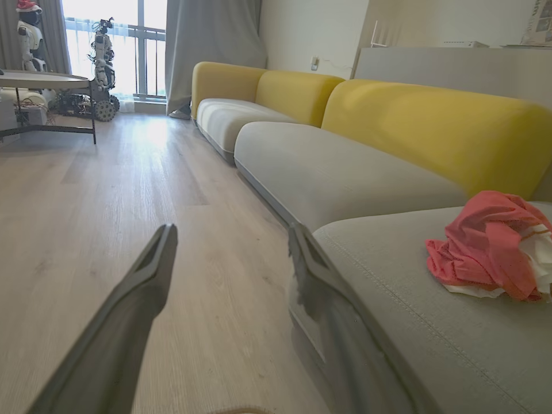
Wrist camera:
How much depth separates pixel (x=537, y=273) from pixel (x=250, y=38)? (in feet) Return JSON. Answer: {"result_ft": 9.6}
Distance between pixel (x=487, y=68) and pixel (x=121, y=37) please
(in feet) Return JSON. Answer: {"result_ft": 11.7}
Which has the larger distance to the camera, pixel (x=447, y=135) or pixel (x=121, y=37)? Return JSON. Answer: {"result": "pixel (x=121, y=37)"}
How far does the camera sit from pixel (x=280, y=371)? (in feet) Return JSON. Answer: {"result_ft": 2.2}
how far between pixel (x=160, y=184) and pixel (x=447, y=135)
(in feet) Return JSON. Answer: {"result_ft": 4.5}
